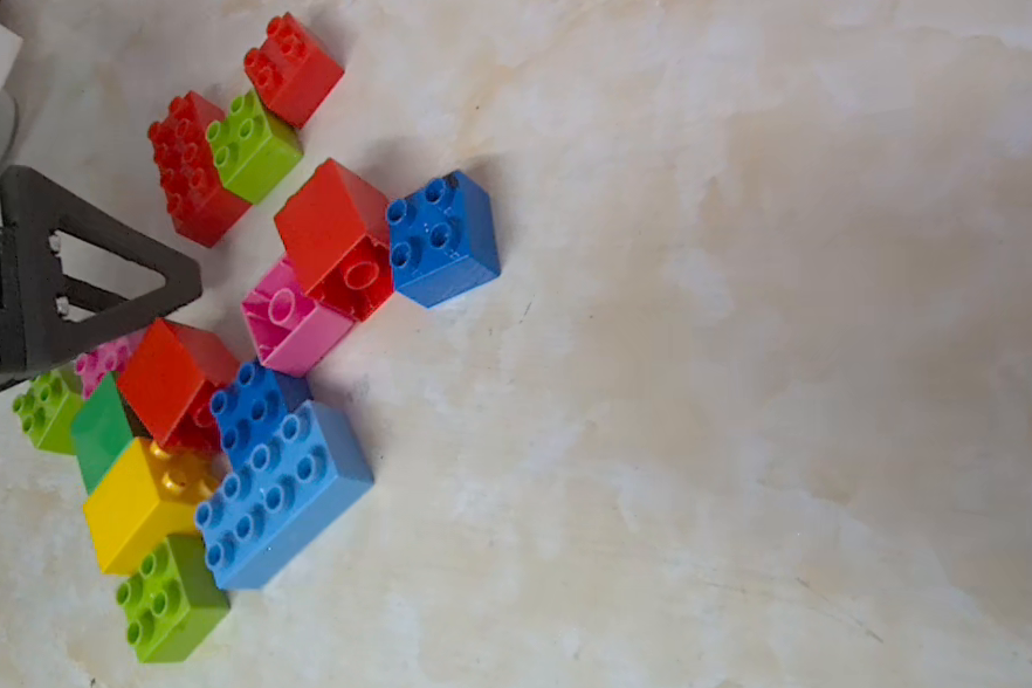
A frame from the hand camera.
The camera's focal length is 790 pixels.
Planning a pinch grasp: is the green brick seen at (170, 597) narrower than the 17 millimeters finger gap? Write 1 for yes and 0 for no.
0
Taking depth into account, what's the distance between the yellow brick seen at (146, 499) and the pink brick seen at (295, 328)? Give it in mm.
82
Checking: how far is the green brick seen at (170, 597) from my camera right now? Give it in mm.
285
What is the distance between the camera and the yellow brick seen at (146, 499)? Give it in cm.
29.2
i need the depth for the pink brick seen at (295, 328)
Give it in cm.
28.6
